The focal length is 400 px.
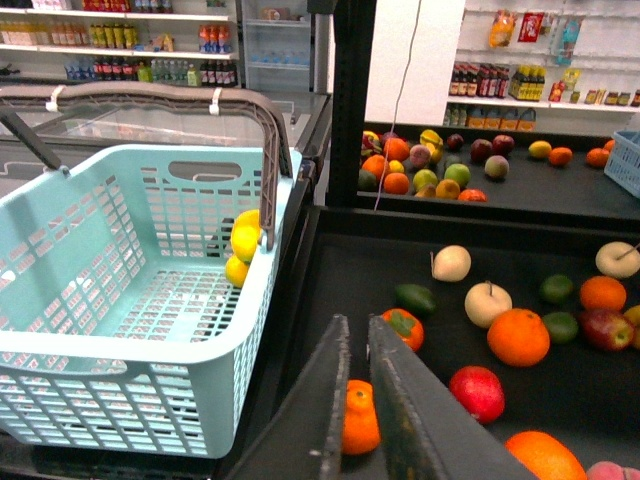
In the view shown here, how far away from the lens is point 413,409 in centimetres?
6.9

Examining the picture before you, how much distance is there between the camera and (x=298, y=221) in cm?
79.4

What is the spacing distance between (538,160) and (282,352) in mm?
1440

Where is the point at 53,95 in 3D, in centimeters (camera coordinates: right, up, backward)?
(-22.5, 12.6, -33.4)

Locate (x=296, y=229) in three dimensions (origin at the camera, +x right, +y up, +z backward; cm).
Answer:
(-4.5, 2.8, -78.2)

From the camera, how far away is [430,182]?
1.220 m

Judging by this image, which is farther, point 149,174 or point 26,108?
point 149,174

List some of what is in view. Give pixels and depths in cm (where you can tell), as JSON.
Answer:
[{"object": "lemon", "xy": [246, 240], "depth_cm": 50.5}, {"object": "small orange", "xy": [360, 419]}, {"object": "pale-blue basket", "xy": [121, 330], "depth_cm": 50.6}]

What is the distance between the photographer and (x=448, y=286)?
0.854m

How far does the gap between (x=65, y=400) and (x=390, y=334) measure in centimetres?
31.4

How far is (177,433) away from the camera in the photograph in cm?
32.5

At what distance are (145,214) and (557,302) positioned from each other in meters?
0.797

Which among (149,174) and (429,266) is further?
(429,266)

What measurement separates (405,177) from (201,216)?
0.774 meters

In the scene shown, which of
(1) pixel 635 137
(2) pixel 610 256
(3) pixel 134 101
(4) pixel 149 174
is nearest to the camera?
(3) pixel 134 101

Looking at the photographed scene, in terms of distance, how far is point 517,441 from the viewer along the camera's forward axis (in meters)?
0.498

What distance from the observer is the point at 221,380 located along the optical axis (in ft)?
0.916

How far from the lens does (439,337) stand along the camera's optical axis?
0.724 meters
